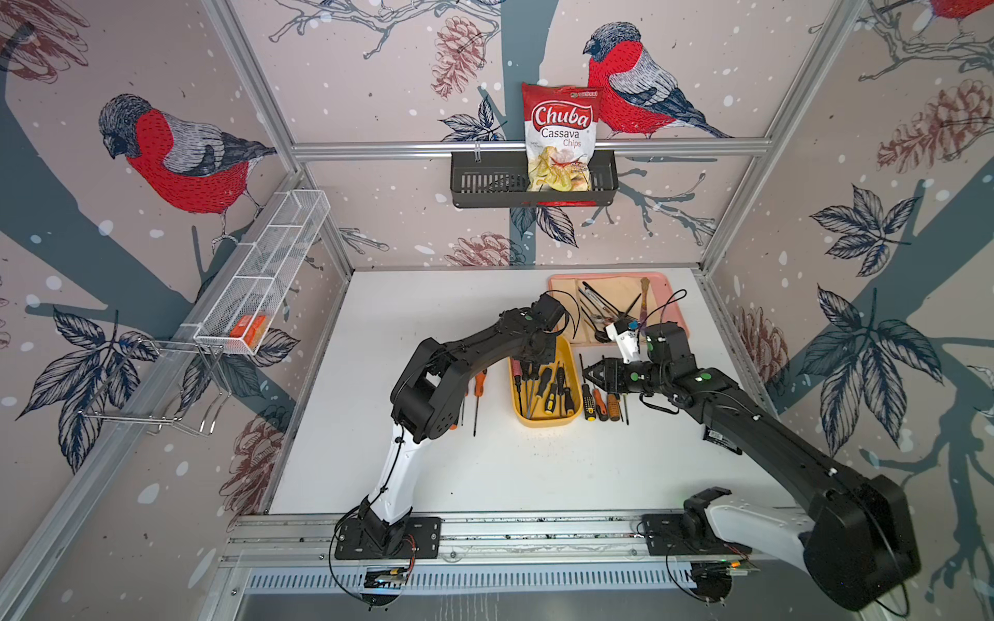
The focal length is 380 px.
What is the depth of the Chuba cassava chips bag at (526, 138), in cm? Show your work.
True size ~ 23.8 cm
Edges: (522, 83), (529, 192)
Size in the image = sqrt((529 - 522)**2 + (192 - 83)**2) = 109 px
Depth = focal length * true size / size in the image = 380 * 23.8 / 109 = 83.0 cm
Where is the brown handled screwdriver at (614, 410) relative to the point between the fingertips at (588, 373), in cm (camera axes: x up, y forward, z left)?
-10.4, 8.7, -8.2
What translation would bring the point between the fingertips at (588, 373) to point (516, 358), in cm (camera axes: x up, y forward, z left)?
2.1, 7.5, 15.3
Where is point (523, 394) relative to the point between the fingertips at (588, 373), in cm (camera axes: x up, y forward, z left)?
-7.5, 12.5, 13.5
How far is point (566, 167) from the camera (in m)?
0.875
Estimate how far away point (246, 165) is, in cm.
82.5
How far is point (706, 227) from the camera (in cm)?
120.3
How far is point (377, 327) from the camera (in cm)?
109.6
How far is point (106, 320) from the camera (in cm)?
54.3
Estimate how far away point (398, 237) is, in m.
1.184
